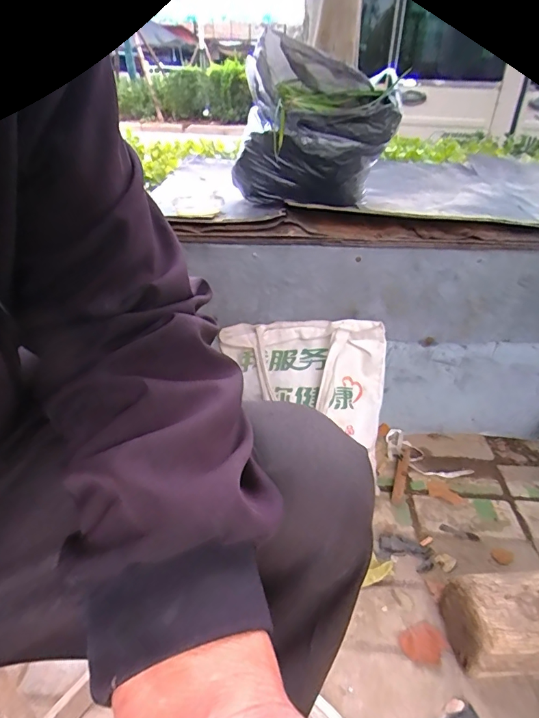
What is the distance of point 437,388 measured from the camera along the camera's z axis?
3.175ft

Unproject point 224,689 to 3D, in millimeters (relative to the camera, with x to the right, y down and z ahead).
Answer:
(-16, 119, 156)

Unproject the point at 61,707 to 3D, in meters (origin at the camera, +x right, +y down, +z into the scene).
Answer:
(-0.265, 0.444, 0.554)

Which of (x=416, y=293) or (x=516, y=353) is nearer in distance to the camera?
(x=416, y=293)

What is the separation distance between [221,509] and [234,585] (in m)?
0.03

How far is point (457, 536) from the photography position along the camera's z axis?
0.80m

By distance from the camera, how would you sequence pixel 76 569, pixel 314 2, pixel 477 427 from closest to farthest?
1. pixel 76 569
2. pixel 477 427
3. pixel 314 2

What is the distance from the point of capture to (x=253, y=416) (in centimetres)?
30.3

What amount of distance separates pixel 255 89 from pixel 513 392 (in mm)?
819

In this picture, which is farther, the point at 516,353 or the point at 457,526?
the point at 516,353

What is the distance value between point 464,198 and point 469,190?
29mm

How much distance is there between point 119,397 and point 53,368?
1.63 inches

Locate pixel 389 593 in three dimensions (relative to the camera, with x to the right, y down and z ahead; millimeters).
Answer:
(195, 381, 707)

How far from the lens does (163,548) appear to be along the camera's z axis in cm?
17.8

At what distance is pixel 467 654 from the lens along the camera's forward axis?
567mm

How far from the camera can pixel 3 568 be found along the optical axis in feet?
0.82

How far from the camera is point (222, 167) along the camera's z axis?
4.740 feet

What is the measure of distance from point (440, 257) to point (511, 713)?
695mm

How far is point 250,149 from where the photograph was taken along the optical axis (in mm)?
835

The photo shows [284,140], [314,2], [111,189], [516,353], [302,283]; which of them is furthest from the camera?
[314,2]

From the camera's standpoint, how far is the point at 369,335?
828 mm

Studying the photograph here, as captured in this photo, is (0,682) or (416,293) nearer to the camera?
(0,682)

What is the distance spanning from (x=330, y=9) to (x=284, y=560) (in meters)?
1.52
